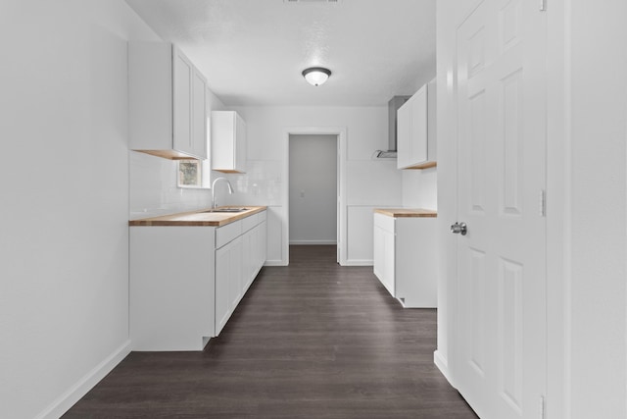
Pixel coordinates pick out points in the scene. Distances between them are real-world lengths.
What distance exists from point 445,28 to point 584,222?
5.00 ft

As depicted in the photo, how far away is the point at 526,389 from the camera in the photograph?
1.34 m

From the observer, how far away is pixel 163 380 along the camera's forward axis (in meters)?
2.04

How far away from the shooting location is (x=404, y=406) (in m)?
1.78

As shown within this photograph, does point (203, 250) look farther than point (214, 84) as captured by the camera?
No

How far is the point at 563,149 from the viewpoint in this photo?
3.74ft

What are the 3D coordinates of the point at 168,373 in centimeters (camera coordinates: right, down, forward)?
(-88, 99, 212)

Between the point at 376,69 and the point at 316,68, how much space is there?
655 millimetres

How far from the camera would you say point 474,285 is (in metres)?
1.74

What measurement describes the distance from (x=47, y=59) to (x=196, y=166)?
249 centimetres

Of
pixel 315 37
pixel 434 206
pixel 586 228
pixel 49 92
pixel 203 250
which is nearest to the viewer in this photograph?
pixel 586 228

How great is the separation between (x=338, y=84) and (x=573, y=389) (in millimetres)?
3887

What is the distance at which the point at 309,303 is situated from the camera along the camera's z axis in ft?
11.4

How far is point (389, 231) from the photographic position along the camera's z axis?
3.67m

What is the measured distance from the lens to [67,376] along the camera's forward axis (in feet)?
5.88

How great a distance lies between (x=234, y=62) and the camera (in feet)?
11.8

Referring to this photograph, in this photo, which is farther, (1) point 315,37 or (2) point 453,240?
(1) point 315,37

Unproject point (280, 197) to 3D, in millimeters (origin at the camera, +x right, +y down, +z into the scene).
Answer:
(-503, -180, 5375)

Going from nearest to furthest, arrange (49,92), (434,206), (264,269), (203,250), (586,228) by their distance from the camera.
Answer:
(586,228), (49,92), (203,250), (434,206), (264,269)

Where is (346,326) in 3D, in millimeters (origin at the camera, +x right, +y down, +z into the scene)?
(268, 954, 2869)

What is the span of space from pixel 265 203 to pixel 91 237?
343 centimetres

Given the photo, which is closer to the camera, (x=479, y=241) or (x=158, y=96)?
(x=479, y=241)

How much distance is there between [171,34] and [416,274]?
309 cm
